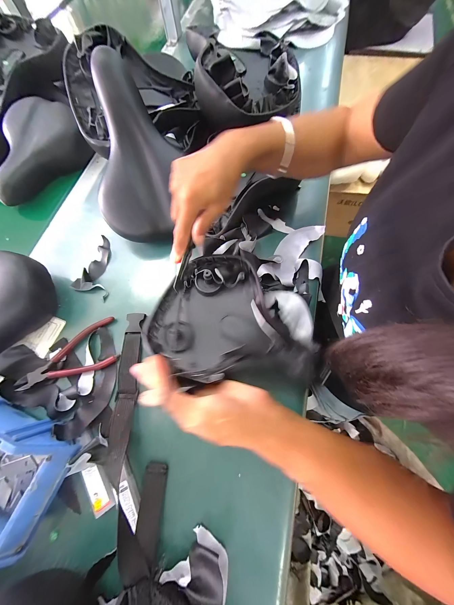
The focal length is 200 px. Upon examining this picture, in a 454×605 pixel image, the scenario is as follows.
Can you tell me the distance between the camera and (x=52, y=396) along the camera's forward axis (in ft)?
0.970

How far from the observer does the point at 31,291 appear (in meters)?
0.313

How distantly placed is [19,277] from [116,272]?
13.1cm

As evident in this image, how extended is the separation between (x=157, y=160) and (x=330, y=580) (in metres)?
1.001

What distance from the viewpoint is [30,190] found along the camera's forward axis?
0.422 metres

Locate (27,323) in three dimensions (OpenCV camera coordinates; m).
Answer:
(-0.316, 0.033, 0.313)

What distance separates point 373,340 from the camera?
0.159m

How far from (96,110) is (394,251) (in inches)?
20.30

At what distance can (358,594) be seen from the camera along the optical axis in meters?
0.494

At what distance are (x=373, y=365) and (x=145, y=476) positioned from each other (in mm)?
299

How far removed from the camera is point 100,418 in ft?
0.903

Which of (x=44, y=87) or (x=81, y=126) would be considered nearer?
(x=81, y=126)

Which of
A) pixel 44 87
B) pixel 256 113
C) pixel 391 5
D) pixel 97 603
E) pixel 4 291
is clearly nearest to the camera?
pixel 97 603

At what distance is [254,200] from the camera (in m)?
0.374

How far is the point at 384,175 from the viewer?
0.616 ft

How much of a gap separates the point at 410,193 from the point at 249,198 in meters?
0.252

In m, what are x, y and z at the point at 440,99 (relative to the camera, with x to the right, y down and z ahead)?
(0.160, -0.152, 0.148)

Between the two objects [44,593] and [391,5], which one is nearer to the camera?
[44,593]

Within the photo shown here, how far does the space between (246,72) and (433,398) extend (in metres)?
0.520

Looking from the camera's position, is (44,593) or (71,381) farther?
(71,381)

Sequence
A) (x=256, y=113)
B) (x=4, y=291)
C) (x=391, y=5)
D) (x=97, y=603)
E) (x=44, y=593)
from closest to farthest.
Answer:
(x=44, y=593) → (x=97, y=603) → (x=4, y=291) → (x=256, y=113) → (x=391, y=5)

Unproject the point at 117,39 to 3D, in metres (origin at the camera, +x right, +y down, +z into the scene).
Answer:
(-0.179, -0.430, 0.323)

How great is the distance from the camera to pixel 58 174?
442mm
